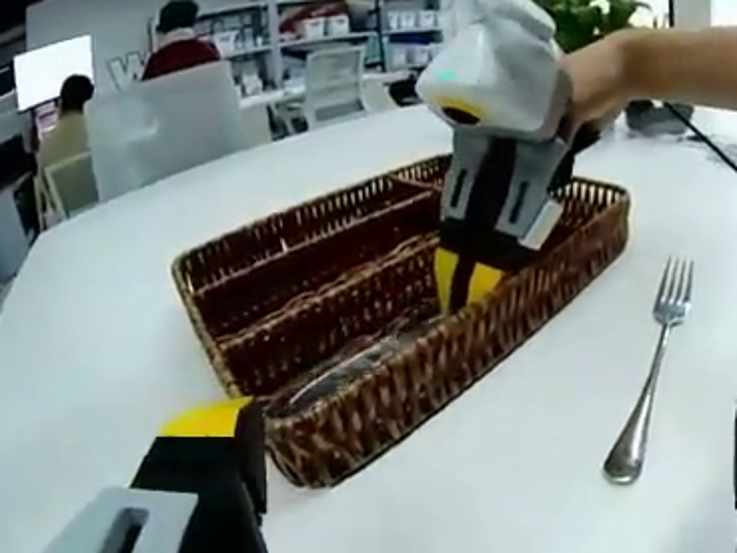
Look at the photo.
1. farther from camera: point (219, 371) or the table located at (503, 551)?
Point (219, 371)
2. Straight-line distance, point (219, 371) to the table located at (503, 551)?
0.163 metres
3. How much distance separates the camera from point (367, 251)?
0.381 metres
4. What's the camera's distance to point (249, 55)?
3.694 metres
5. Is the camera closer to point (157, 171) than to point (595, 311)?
No
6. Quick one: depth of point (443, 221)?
0.279 metres
